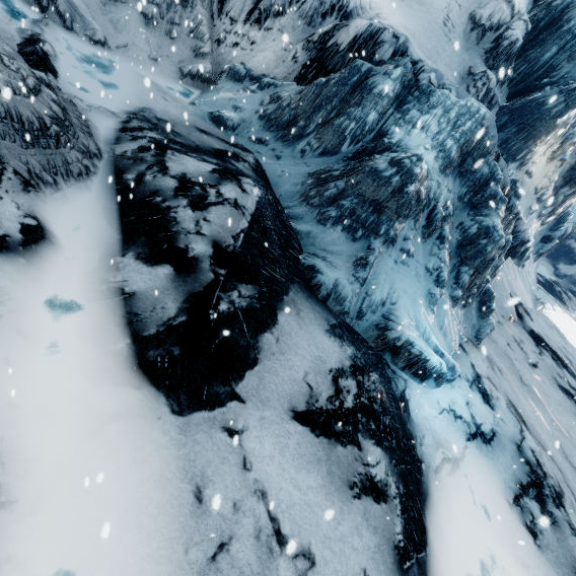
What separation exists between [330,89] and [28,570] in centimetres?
1230

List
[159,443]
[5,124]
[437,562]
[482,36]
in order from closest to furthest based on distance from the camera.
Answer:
[159,443] < [5,124] < [437,562] < [482,36]

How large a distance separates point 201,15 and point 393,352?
12.7 m

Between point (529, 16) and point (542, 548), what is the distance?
26.9 metres

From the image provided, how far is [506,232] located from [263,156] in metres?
11.1

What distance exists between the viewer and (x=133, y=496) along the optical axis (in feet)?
12.4

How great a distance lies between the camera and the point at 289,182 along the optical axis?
392 inches

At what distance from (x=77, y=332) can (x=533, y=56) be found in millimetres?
28023

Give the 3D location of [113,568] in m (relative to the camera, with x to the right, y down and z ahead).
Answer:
(-1.84, 2.95, 3.35)

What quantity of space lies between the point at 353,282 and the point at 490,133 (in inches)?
298

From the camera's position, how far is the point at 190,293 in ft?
17.3

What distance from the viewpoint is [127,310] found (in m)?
4.92

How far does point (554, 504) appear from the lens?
8520mm

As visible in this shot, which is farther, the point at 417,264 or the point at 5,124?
the point at 417,264

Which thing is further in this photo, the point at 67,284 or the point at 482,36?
the point at 482,36

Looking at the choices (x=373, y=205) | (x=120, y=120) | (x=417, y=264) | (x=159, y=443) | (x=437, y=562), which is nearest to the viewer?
(x=159, y=443)

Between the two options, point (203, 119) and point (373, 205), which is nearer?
point (373, 205)

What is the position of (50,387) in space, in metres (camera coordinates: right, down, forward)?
(-3.00, 1.26, 4.02)

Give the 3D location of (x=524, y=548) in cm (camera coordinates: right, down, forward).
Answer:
(531, 585, 730)

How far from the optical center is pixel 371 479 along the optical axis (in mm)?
5287

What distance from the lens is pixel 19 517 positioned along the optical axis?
3175mm

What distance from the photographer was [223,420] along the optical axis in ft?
15.1

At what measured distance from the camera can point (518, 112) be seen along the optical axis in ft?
64.3
